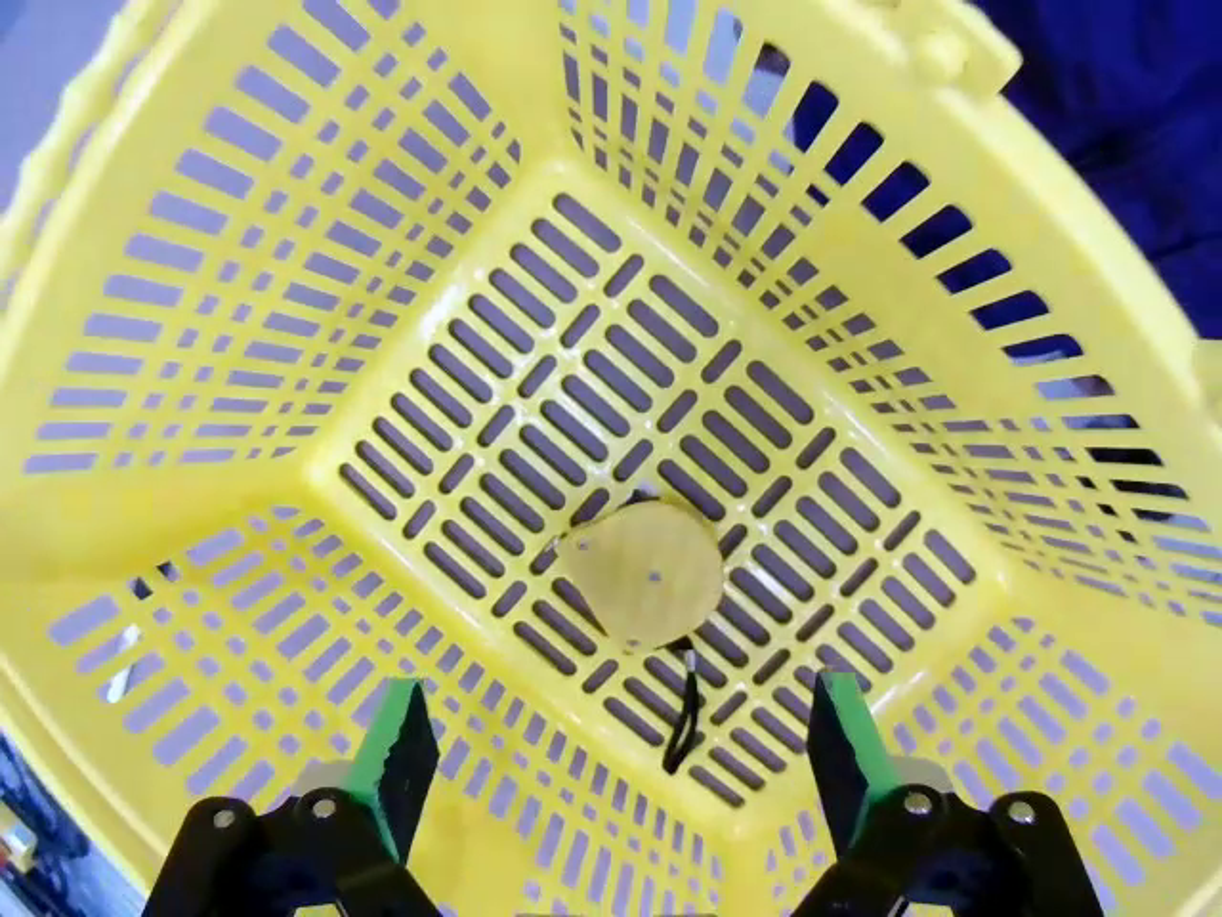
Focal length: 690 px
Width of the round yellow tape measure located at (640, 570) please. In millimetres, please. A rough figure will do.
58
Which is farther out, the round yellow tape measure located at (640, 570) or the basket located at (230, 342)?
round yellow tape measure
